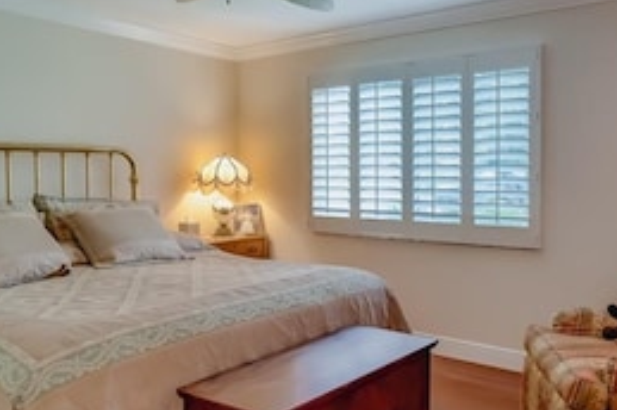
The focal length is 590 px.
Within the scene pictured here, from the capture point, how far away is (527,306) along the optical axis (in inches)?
148

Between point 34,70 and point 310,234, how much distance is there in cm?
231

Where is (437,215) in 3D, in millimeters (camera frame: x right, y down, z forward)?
(926, 75, 4101)

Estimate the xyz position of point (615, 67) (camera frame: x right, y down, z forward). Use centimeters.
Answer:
(183, -81, 336)

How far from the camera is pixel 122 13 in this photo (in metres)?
4.22

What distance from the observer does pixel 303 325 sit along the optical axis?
2.62 m

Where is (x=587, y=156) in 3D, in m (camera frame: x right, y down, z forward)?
(1.71, -0.30, 3.47)

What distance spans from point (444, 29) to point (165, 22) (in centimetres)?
205

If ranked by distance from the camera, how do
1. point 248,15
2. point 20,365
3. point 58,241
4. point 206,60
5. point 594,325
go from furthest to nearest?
1. point 206,60
2. point 248,15
3. point 58,241
4. point 594,325
5. point 20,365

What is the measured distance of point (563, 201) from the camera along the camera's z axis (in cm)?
358

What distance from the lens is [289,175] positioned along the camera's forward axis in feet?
16.5

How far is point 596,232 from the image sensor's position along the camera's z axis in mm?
3461

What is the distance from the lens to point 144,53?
461cm

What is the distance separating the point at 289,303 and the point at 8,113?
8.02 ft

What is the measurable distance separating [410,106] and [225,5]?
1442 mm

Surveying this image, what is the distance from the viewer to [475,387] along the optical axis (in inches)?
141

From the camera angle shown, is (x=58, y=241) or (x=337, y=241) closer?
(x=58, y=241)

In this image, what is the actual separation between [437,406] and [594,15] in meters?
2.48

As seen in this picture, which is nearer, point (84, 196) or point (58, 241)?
point (58, 241)

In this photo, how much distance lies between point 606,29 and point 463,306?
1.99 metres

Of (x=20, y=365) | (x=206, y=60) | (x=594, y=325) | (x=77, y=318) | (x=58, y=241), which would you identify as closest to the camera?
(x=20, y=365)

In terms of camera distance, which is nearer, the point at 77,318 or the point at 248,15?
the point at 77,318

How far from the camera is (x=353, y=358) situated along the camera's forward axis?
7.72 ft
